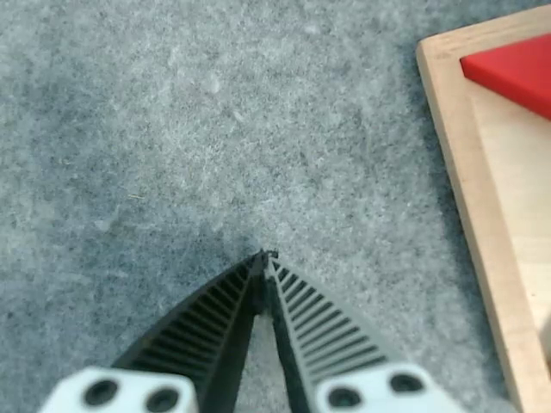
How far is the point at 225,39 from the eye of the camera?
14.6 cm

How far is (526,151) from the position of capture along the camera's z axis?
12.5 cm

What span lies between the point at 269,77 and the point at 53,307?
0.117 meters

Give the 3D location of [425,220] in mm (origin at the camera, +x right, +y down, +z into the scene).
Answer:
(50, 4, 130)

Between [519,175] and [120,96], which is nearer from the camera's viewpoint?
[519,175]

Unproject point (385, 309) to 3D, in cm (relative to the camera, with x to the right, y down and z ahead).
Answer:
(3.7, 3.4, 12.9)

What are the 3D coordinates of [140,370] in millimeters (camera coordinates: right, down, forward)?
(-28, 33, 80)

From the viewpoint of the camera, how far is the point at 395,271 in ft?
0.427

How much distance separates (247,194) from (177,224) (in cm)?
2.8

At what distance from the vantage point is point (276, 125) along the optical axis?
141 mm

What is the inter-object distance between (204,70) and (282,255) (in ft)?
0.247

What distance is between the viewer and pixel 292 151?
139mm

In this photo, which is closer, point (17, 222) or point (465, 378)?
point (465, 378)

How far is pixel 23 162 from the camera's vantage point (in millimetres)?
153

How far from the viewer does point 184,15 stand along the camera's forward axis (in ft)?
0.491

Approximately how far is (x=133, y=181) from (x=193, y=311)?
67mm

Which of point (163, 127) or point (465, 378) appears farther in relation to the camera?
point (163, 127)

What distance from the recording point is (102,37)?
15.4 centimetres

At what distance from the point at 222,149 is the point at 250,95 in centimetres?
2.2

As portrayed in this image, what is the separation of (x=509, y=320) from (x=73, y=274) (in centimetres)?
14.8

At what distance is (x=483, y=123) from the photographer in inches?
5.04
